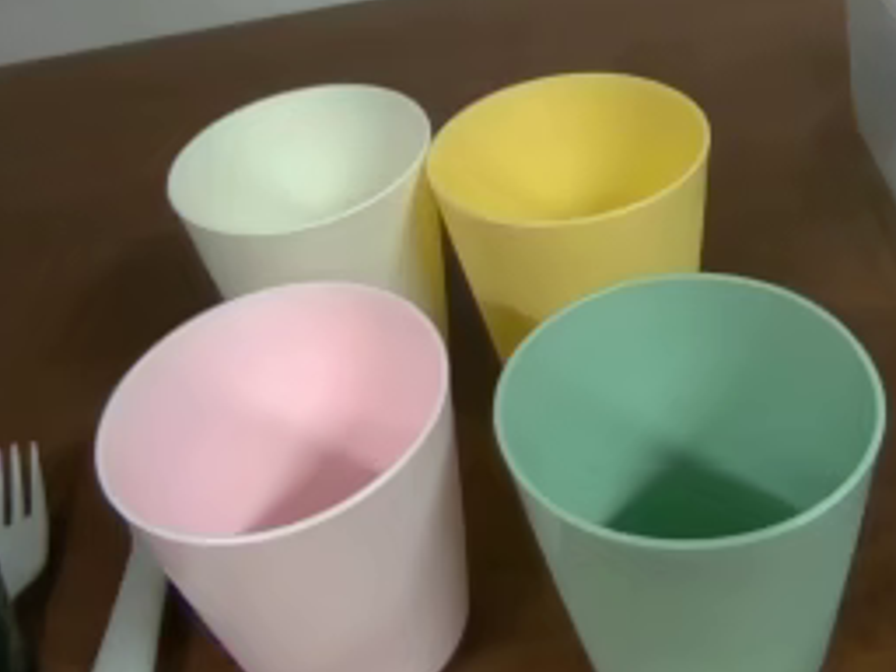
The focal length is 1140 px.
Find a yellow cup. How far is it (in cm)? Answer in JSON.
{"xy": [575, 152], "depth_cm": 34.6}
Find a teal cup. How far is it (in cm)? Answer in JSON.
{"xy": [691, 390], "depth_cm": 26.8}
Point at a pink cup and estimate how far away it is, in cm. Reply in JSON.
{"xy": [278, 477], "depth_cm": 28.7}
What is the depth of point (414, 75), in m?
0.535
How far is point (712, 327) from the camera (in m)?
0.257
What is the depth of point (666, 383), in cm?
26.7
